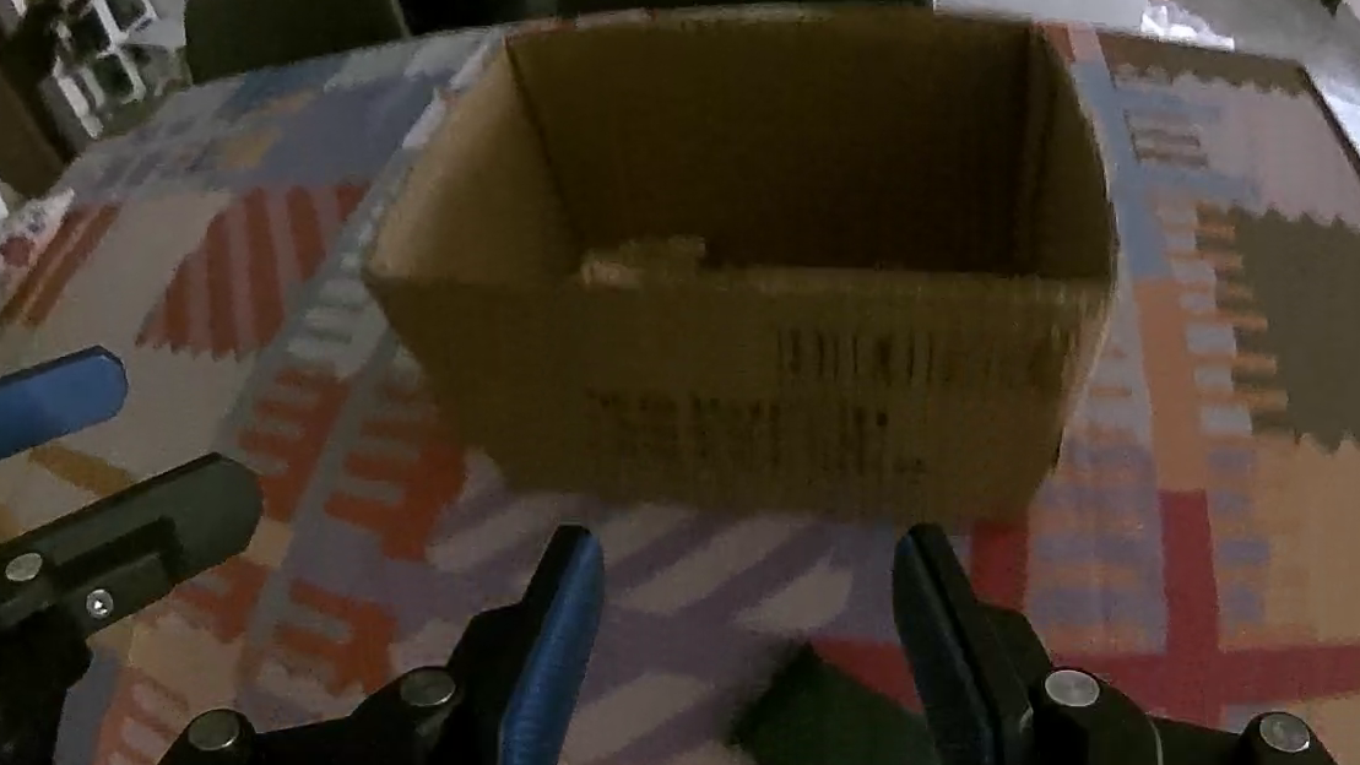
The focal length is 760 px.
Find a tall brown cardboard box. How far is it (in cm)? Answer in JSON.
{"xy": [883, 329], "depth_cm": 19.9}
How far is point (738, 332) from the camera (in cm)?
21.0
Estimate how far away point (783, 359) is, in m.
0.216
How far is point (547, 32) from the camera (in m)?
0.298
